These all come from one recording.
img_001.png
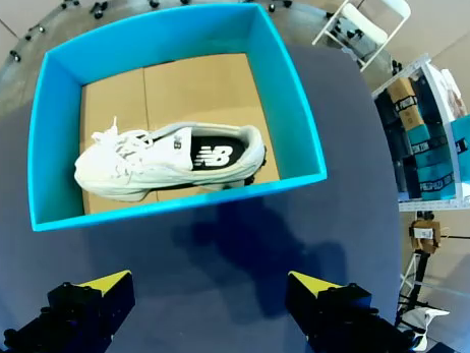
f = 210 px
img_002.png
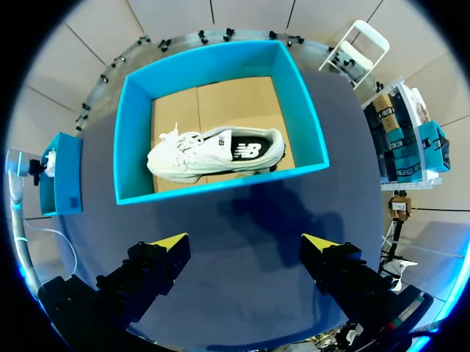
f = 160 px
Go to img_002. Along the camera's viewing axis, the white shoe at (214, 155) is 0.24 m out.
